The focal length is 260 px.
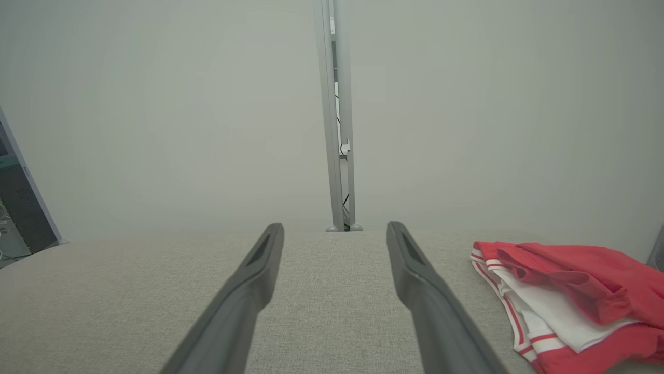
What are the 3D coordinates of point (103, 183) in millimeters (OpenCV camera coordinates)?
(-731, -78, 802)

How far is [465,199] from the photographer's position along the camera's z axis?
2.397ft

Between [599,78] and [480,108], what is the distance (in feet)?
0.942

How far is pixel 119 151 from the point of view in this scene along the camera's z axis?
2.496 feet

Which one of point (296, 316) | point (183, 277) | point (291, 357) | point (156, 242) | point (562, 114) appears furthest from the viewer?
point (562, 114)

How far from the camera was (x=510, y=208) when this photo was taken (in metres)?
0.725

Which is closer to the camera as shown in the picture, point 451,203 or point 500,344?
point 500,344

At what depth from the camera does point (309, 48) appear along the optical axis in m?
0.632

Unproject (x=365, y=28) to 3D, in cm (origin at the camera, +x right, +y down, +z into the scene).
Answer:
(8.2, -43.1, 61.0)

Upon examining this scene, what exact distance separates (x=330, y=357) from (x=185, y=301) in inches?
7.88

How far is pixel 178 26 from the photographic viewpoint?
2.081 ft

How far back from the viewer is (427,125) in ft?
2.204

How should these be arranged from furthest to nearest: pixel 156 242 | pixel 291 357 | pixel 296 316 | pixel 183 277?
pixel 156 242 > pixel 183 277 > pixel 296 316 > pixel 291 357

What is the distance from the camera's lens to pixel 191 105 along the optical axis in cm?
70.0

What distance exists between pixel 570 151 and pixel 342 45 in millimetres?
652

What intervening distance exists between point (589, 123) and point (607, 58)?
0.493 ft

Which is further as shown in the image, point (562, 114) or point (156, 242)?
point (562, 114)

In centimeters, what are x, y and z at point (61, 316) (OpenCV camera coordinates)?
(-33.8, 13.7, 30.5)

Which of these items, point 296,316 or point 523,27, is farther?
point 523,27

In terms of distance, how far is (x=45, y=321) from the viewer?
298mm

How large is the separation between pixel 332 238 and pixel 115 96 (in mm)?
753

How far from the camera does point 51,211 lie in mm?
854

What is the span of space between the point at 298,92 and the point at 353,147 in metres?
0.206
